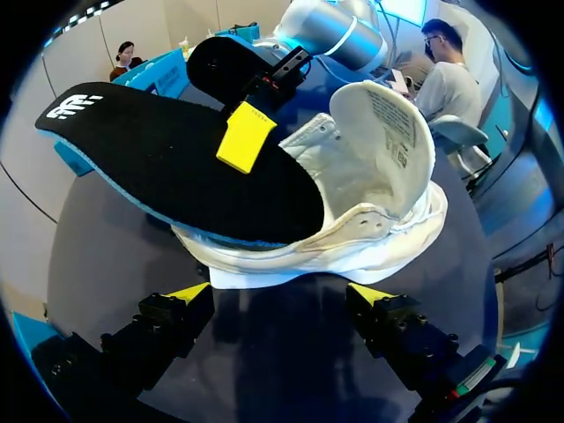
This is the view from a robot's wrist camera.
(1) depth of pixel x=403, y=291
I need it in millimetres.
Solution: 166 mm
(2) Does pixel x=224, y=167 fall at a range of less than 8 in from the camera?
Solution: yes
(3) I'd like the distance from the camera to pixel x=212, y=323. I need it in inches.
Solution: 6.2 in
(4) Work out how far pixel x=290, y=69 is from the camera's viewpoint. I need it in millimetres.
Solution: 119 mm
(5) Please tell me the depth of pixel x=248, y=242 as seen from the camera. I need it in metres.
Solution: 0.090 m
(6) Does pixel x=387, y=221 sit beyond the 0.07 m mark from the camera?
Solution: yes
